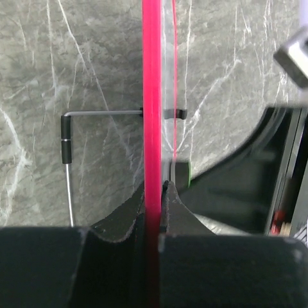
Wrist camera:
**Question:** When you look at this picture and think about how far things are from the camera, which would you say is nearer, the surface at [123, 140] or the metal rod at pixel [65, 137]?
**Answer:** metal rod at pixel [65, 137]

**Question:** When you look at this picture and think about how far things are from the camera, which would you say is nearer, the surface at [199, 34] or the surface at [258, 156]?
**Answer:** surface at [258, 156]

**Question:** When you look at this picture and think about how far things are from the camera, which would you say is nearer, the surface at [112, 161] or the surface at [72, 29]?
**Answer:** surface at [72, 29]

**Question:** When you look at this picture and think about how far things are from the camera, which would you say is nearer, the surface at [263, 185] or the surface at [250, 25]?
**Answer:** surface at [263, 185]

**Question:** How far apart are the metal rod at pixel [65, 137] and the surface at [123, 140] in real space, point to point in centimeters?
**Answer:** 7.8

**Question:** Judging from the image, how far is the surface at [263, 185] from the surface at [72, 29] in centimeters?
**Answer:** 25.9

